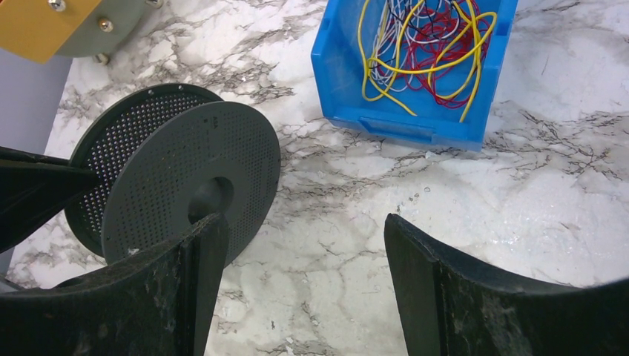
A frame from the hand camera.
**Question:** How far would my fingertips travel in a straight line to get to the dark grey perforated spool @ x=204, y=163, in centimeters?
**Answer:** About 15.6 centimeters.

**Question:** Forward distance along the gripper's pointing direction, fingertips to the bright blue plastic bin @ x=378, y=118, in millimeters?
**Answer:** About 161 millimeters.

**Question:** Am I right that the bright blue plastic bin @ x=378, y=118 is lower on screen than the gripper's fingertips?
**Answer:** No.

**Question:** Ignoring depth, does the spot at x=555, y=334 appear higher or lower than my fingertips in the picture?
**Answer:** In the picture, the spot at x=555, y=334 appears lower than the fingertips.

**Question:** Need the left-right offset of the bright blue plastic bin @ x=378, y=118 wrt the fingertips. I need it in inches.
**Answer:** Just about 2.6 inches to the right.

